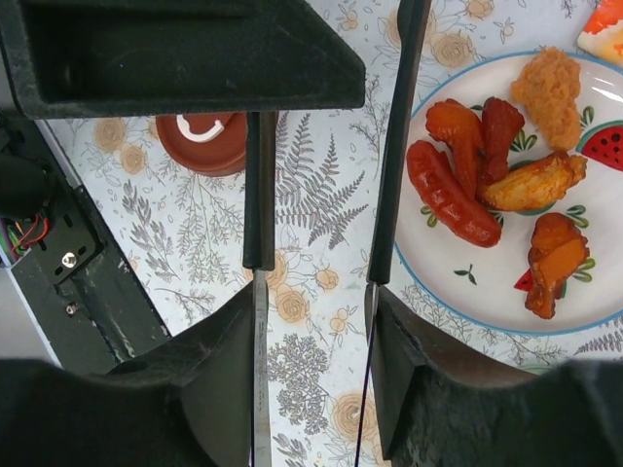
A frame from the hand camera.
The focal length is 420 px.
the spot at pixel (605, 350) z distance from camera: 11.7 inches
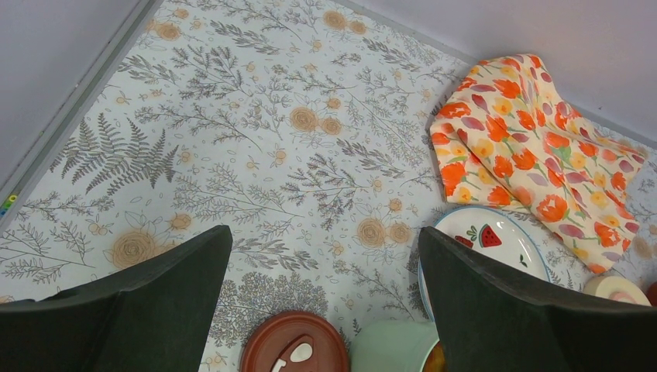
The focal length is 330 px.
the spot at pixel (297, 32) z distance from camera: 20.4 inches
